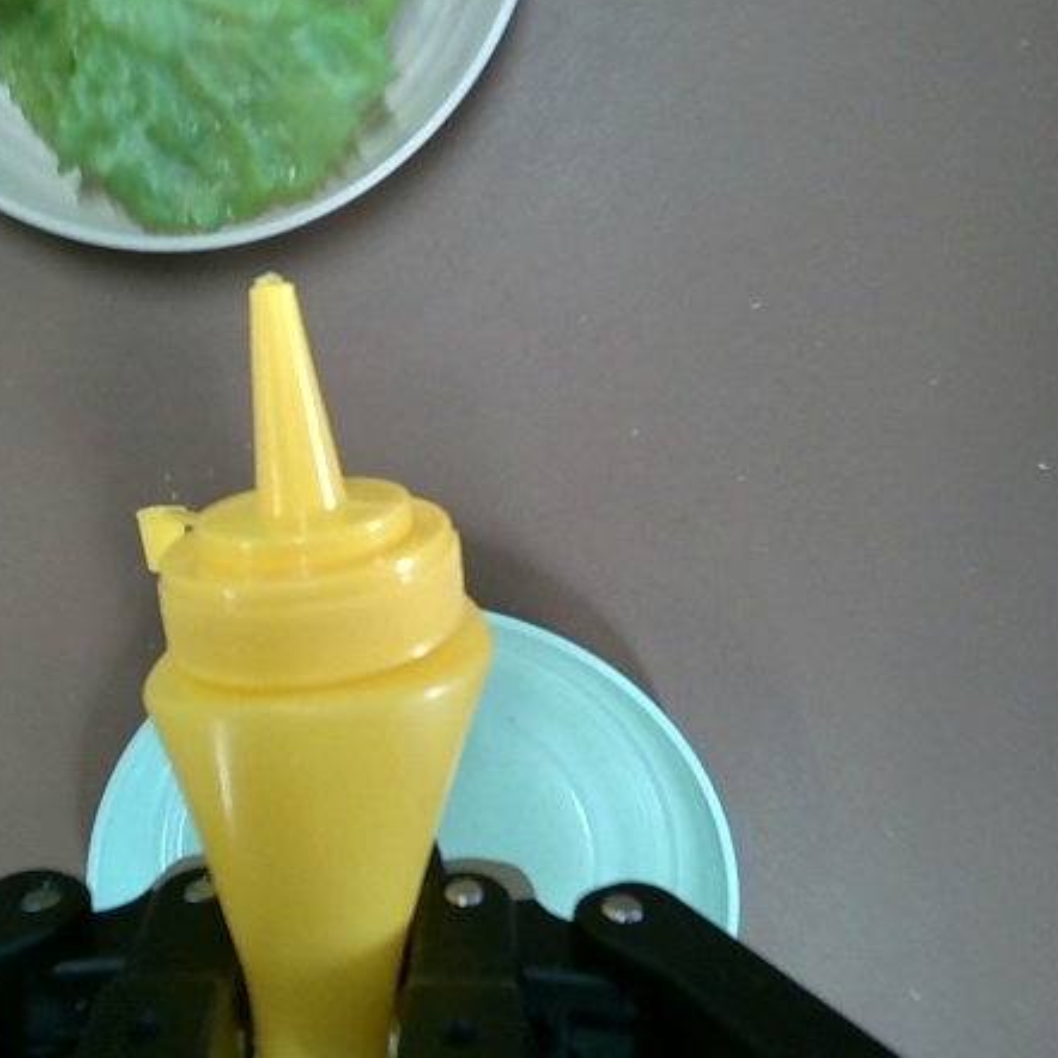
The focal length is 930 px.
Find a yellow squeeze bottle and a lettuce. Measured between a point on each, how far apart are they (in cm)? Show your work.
Yellow squeeze bottle: pixel (314, 685), depth ≈ 9.8 cm
Lettuce: pixel (197, 53), depth ≈ 23.2 cm
Offset across the image ≈ 13.9 cm
Depth offset = 23.2 - 9.8 = 13.4 cm
Total distance = sqrt(offset across the image^2 + depth offset^2) = sqrt(13.9^2 + 13.4^2) = 19.3 cm
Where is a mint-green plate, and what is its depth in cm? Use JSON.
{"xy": [580, 788], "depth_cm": 29.2}
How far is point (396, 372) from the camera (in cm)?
28.1
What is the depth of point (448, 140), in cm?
27.1
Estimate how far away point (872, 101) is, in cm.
26.6
